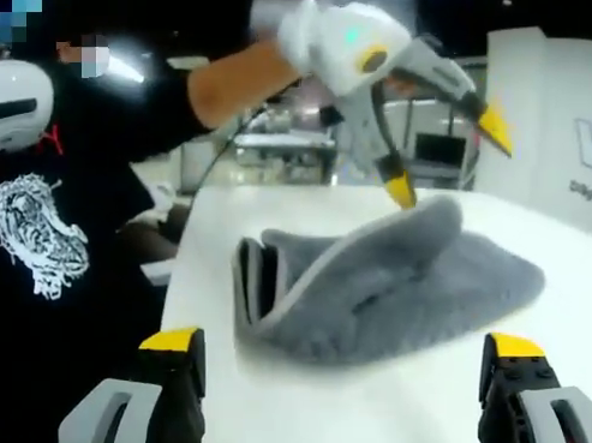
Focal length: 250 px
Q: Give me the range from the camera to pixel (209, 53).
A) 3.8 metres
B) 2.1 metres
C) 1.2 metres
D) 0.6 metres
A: A
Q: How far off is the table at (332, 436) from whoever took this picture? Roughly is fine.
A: 0.1 metres
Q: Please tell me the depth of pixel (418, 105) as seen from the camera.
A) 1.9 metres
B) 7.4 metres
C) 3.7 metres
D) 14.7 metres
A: C
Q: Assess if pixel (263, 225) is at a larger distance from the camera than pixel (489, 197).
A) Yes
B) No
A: B
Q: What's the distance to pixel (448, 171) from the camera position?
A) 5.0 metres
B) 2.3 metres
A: B
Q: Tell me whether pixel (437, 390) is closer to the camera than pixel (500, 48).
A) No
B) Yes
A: B
